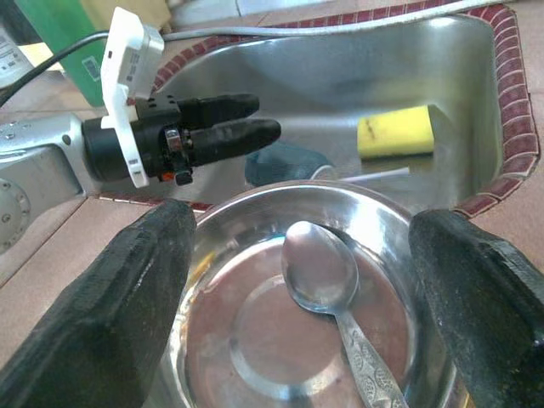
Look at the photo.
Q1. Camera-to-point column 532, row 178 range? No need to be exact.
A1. 0.19 m.

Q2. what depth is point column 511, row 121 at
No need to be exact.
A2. 0.23 m.

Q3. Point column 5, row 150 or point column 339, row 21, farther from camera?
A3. Point column 339, row 21.

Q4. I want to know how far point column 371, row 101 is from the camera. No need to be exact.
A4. 0.48 m.

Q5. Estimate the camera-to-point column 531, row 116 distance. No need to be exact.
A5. 0.22 m.

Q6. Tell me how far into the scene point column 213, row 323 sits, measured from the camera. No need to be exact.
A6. 0.18 m.

